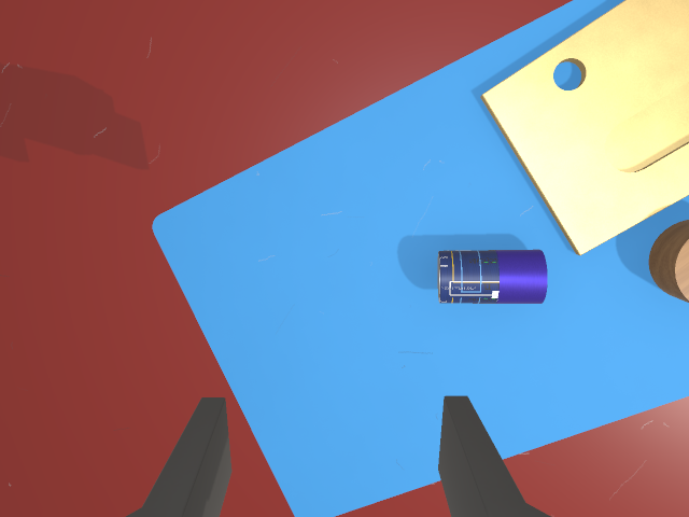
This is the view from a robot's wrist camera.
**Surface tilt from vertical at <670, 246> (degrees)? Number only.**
0

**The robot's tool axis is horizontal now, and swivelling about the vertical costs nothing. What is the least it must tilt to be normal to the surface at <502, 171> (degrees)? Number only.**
90

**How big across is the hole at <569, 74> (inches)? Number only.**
0.7

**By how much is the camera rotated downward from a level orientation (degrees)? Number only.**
78

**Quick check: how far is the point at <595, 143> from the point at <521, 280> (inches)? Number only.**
3.7

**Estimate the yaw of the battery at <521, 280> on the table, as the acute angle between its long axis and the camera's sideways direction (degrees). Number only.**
2

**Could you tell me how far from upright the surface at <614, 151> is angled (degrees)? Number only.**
90

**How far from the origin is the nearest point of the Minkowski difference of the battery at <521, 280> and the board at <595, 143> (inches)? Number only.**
0.8

